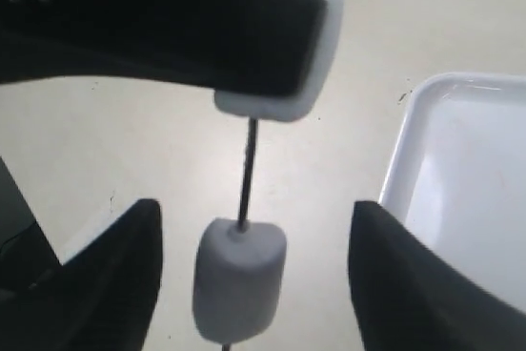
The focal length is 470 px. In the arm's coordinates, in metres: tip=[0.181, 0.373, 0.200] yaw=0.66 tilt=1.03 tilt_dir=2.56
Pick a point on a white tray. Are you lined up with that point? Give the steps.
White tray: pixel (475, 182)
Spot straight below the gripper: (420, 344)
Error right in the image ~ 0.052 m
Error up in the image ~ 0.094 m
Image right, in the arm's axes = (cos(yaw), sin(yaw)) = (cos(0.66), sin(0.66)) = (0.790, 0.613)
Image up, in the arm's axes = (-sin(yaw), cos(yaw)) = (-0.613, 0.790)
Move = error right * image right + error up * image up = 0.052 * (0.790, 0.613) + 0.094 * (-0.613, 0.790) = (-0.017, 0.106) m
New position = tip + move = (0.181, 0.373) + (-0.017, 0.106) = (0.164, 0.479) m
Distance to move = sqrt((-0.017)**2 + 0.106**2) = 0.107 m
Lined up (within 0.02 m)? 0.107 >= 0.02, so no
